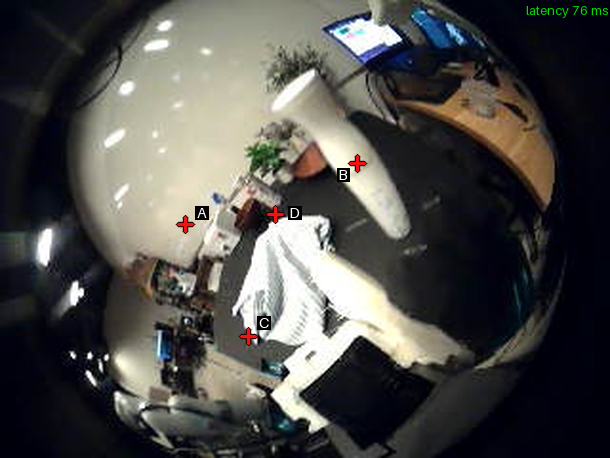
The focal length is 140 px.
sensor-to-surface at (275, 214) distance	24.6 inches
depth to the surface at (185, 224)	44.5 inches
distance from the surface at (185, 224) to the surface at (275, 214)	43.8 inches
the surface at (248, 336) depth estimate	15.4 inches
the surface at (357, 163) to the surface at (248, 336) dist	22.1 inches
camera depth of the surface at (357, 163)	5.4 inches
